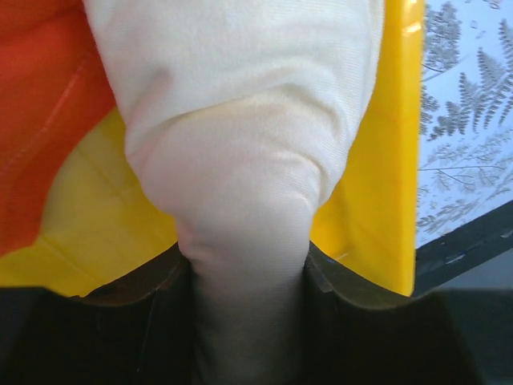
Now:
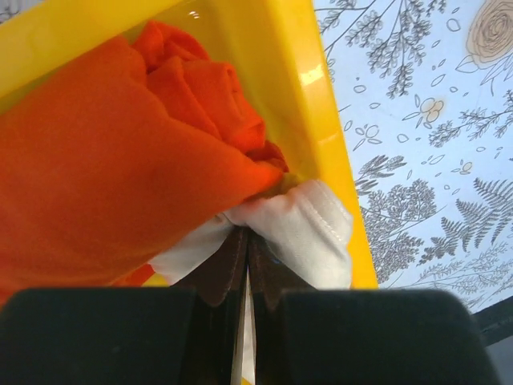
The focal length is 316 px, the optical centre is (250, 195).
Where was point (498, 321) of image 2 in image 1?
[484, 236]
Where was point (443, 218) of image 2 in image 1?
[462, 74]
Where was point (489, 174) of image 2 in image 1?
out of view
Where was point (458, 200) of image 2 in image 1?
[481, 49]
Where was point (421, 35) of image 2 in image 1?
out of view
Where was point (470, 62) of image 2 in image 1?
out of view
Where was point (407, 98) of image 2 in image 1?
out of view
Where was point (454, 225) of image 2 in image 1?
[471, 89]
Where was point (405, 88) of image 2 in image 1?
out of view
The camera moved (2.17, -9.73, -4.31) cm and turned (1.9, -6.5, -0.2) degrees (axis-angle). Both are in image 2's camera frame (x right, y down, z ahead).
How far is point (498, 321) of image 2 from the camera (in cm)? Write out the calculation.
In image 1: (484, 236)
Lens distortion: small
Without the rotation = (484, 236) rotated by (-1.9, 6.5, 0.2) degrees = (546, 252)
Shift in y = 252 − 321 = -69 px
Pixels from centre = 252 − 195 = 57 px
Depth = (focal length × move down − pixels from centre × move ahead) / shift = (316 × (-9.73) − 57 × (-4.31)) / (-69) = (-3074.68 − (-245.67)) / (-69) = -2829.01 / (-69) = 41.0 cm
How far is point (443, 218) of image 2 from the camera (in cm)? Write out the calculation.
In image 1: (462, 74)
Lens distortion: small
Without the rotation = (462, 74) rotated by (-1.9, 6.5, 0.2) degrees = (516, 77)
Shift in y = 77 − 218 = -141 px
Pixels from centre = 77 − 195 = -118 px
Depth = (focal length × move down − pixels from centre × move ahead) / shift = (316 × (-9.73) − (-118) × (-4.31)) / (-141) = (-3074.68 − 508.58) / (-141) = -3583.26 / (-141) = 25.4 cm
